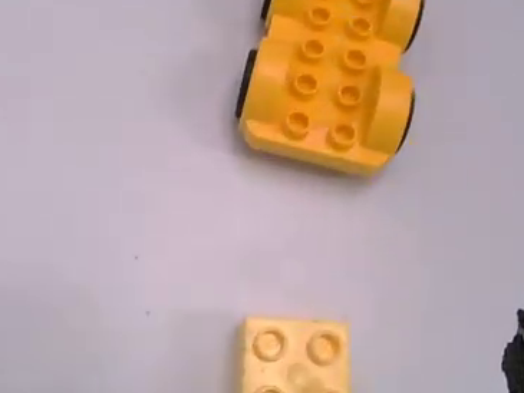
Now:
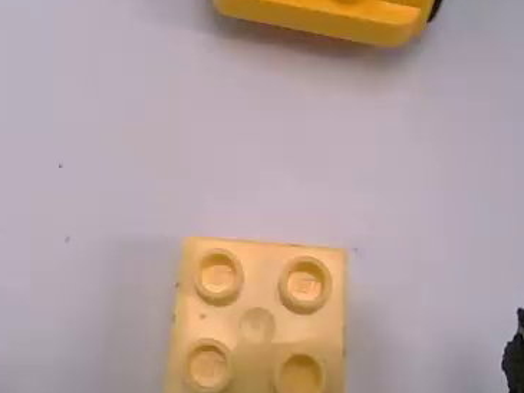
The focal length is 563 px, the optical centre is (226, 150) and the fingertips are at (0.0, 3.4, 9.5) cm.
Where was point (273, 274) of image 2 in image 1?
[304, 341]
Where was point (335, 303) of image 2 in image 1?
[344, 359]
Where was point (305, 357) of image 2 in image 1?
out of view
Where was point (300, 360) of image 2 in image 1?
out of view
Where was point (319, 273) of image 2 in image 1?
[333, 339]
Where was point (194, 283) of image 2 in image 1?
[255, 348]
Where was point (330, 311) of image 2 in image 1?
[342, 364]
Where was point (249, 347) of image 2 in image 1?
[294, 389]
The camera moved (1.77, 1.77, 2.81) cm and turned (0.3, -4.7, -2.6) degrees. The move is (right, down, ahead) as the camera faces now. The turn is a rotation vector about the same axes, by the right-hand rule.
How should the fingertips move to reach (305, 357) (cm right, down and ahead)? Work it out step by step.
Match in image 1: out of view, so can't triangulate
Depth by eye ~ 9.9 cm
Right of the camera = (x - centre x) * depth / focal length = (305 - 226) * 9.9 / 563 = 1.4 cm
Down from the camera = (y - centre y) * depth / focal length = (357 - 150) * 9.9 / 563 = 3.6 cm
Offset = (right, down, depth) - fingertips = (1.4, 3.6, 9.9) - (0.0, 3.4, 9.5) = (1.4, 0.2, 0.4) cm
Between the fingers? yes
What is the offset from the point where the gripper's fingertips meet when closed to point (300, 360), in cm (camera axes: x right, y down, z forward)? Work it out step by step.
Match in image 1: out of view, so can't triangulate
Depth by eye ~ 10.0 cm
Right of the camera = (x - centre x) * depth / focal length = (300 - 226) * 10.0 / 563 = 1.3 cm
Down from the camera = (y - centre y) * depth / focal length = (360 - 150) * 10.0 / 563 = 3.7 cm
Offset = (right, down, depth) - fingertips = (1.3, 3.7, 10.0) - (0.0, 3.4, 9.5) = (1.3, 0.3, 0.5) cm
Between the fingers? yes
